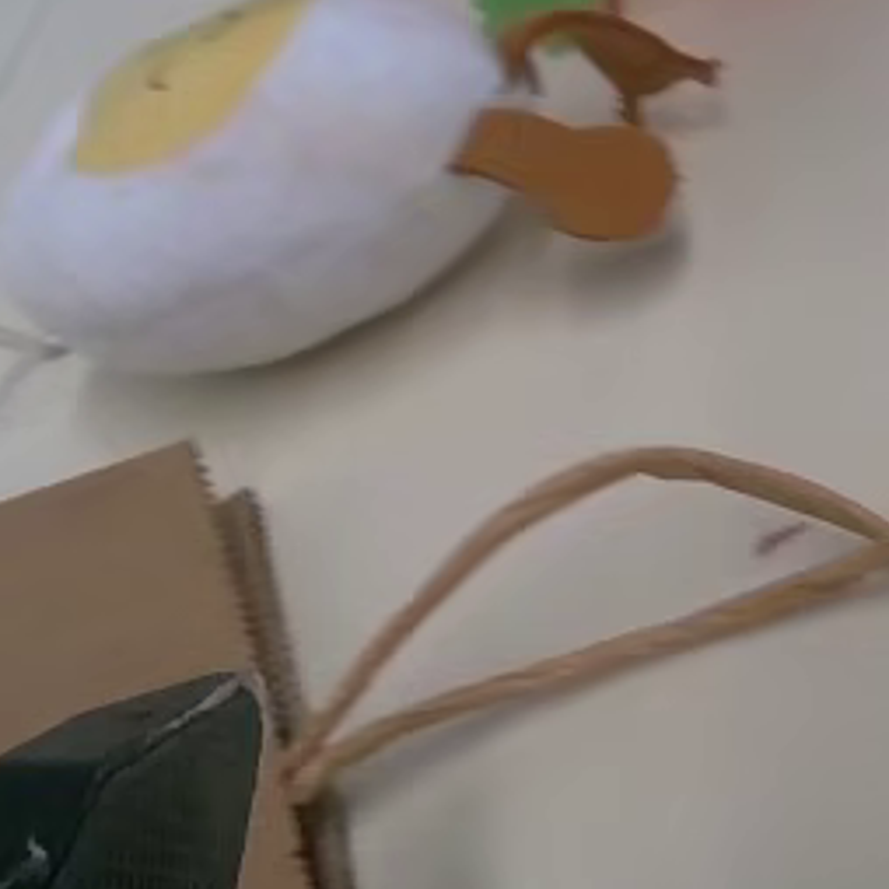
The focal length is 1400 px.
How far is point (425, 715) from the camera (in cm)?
15.3
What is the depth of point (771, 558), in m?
0.152
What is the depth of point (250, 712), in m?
0.100
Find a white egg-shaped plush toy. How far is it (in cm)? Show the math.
Position in the image: (253, 187)
Endpoints: (15, 298), (502, 66)
Apparent size = sqrt((502 - 15)^2 + (298 - 66)^2) = 539 px
Physical size ≈ 8.0 cm
Depth = focal length * physical size / apparent size = 1400 * 8.0 / 539 = 20.8 cm
